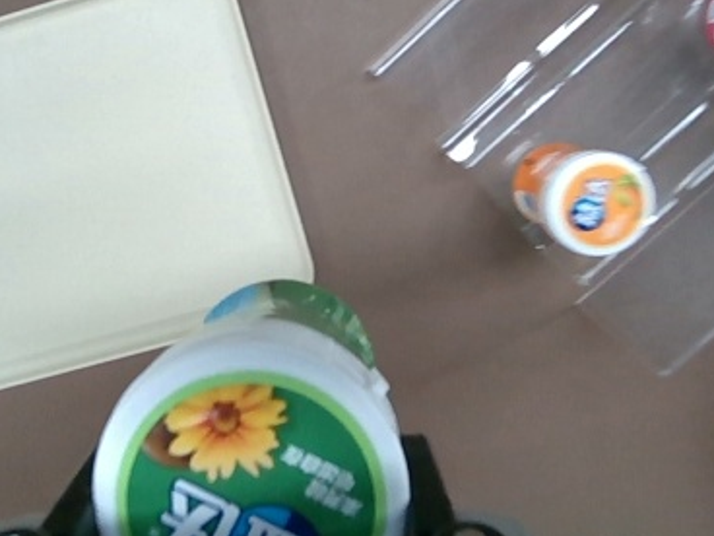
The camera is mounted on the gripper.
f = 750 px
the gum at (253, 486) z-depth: 5 in
